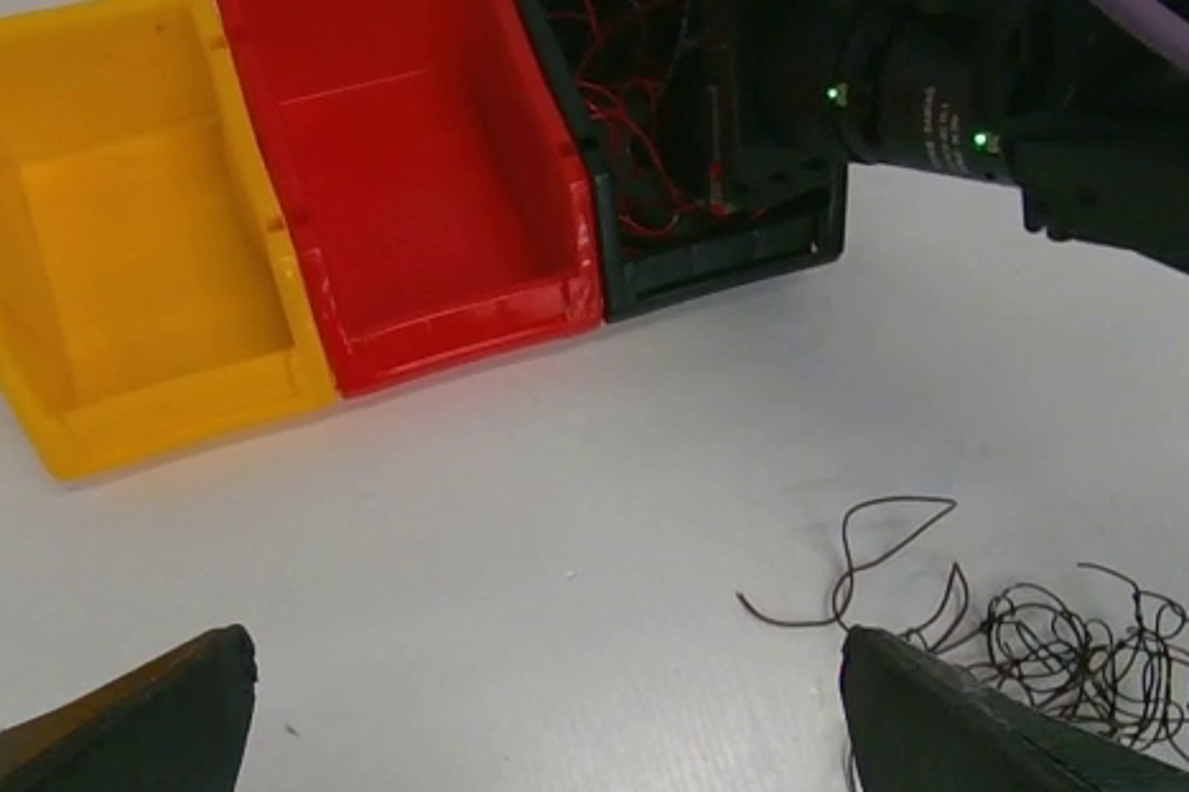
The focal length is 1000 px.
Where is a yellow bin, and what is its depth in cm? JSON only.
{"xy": [118, 240], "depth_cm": 45.7}
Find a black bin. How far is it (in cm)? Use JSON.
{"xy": [729, 253], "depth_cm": 44.4}
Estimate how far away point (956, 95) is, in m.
0.295
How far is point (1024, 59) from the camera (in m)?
0.274
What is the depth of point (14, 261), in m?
0.411
